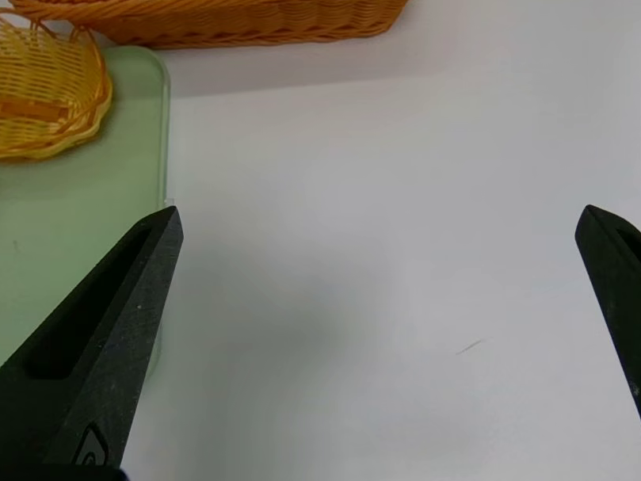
Q1. Depth to the spot at pixel (265,400), please.
A1. 32.1 cm

Q2. is the spot at pixel (528,415) nearer to camera compared to the spot at pixel (241,52)
Answer yes or no.
A2. Yes

Q3. How far away does the spot at pixel (369,121) sit from the point where this was shot?
A3. 38.5 cm

Q4. From the camera's point of view, is the spot at pixel (291,155) more than 20 cm away? Answer yes or no.
A4. Yes

Q5. Estimate depth: the spot at pixel (190,159).
A5. 38.2 cm

